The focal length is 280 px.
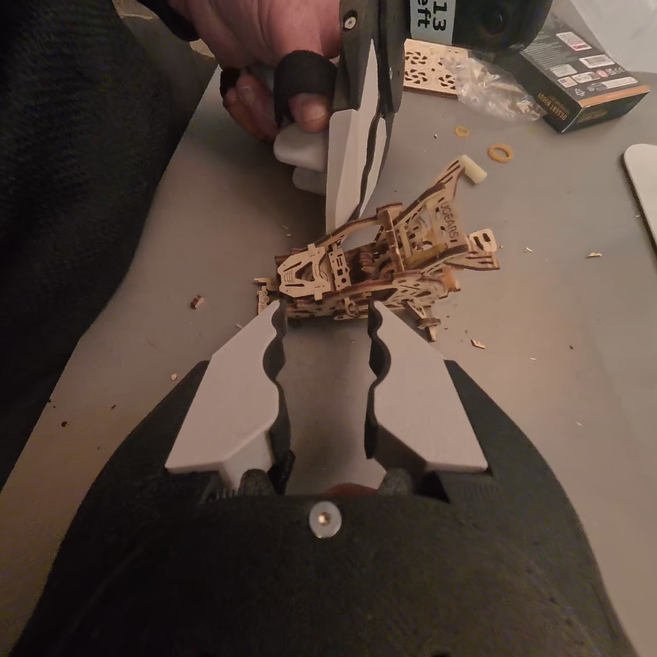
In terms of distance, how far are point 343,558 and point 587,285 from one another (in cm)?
25.3

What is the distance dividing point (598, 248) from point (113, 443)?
0.35 metres

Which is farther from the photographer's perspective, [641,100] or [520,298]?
[641,100]

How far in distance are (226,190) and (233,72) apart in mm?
76

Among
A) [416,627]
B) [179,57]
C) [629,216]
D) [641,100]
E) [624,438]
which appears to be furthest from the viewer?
[641,100]

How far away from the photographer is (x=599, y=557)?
0.453 feet

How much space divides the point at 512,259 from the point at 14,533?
32.6 cm

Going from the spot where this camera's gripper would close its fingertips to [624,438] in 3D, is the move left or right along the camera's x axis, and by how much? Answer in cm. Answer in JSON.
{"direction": "right", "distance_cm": 17.3}

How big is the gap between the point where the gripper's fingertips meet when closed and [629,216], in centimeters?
27.5

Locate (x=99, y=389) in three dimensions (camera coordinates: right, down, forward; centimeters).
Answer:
(-12.6, 3.3, 15.2)

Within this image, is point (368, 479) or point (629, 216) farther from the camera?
point (629, 216)

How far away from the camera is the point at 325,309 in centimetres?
16.0

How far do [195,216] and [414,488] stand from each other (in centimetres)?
21.5

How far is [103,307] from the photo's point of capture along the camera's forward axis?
16.9 centimetres

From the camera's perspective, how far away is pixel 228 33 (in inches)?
6.81

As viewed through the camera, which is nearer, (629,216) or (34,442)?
(34,442)

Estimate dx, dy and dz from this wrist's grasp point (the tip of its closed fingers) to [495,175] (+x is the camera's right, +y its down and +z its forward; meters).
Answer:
(0.144, -0.118, 0.087)

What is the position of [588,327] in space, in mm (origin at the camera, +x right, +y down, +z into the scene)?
(177, -1, 188)

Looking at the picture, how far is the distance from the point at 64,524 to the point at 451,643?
0.17 meters

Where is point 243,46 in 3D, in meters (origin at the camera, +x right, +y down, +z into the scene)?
(-0.054, -0.179, 0.175)

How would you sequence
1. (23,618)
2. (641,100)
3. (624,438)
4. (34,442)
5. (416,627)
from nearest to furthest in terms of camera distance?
(416,627) → (23,618) → (34,442) → (624,438) → (641,100)

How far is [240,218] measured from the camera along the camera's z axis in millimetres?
203

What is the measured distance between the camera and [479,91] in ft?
0.89

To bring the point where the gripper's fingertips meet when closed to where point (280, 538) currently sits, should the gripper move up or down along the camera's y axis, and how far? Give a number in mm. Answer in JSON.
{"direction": "down", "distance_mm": 51}

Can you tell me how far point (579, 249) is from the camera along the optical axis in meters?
0.21

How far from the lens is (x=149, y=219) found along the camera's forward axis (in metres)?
0.20

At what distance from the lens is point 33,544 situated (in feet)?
0.41
